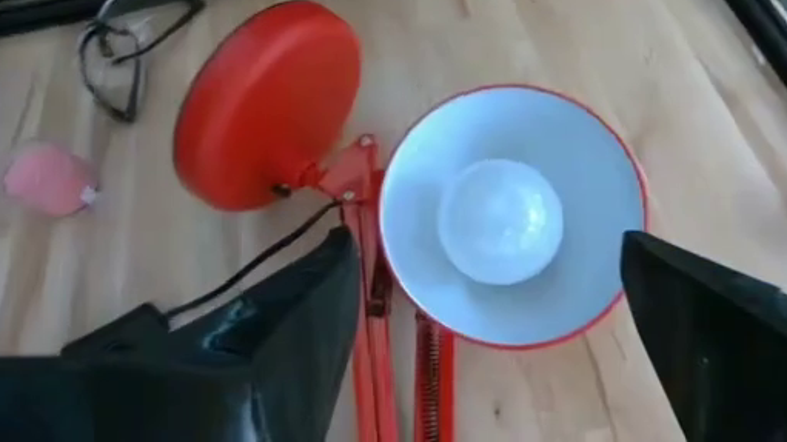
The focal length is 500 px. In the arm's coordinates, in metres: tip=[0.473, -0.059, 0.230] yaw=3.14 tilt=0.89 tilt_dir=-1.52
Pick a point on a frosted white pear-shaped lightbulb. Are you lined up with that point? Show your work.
Frosted white pear-shaped lightbulb: at (498, 205)
Where the gripper would land, going straight down: (483, 387)
Offset right in the picture ≈ 0.007 m
Offset up in the picture ≈ 0.058 m
Picture right, in the arm's axes = (cos(yaw), sin(yaw)) = (cos(3.14), sin(3.14)) = (-1.000, 0.002)
Picture up, in the arm's axes = (-sin(yaw), cos(yaw)) = (-0.002, -1.000)
Move = offset right × picture right + offset up × picture up = 0.007 × (-1.000, 0.002) + 0.058 × (-0.002, -1.000) = (-0.007, -0.058) m
Target = tip + move = (0.473, -0.059) + (-0.007, -0.058) = (0.466, -0.117) m
Distance to move = √((-0.007)² + (-0.058)²) = 0.058 m
Lined up (within 0.02 m)? 0.058 ≥ 0.02, so no
